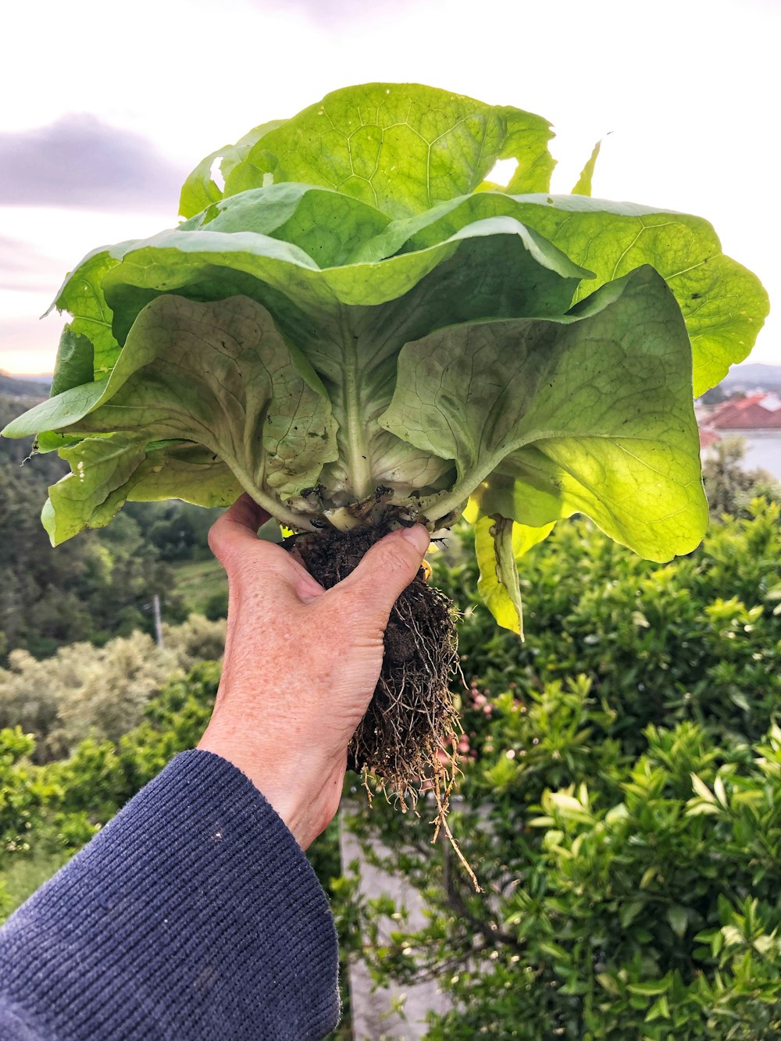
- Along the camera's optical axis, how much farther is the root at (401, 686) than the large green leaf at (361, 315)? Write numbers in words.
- four inches
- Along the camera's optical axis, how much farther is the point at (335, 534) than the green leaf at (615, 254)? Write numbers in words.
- three inches
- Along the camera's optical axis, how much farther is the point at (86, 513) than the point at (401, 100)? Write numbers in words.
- three inches
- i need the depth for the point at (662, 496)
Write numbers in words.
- nineteen inches
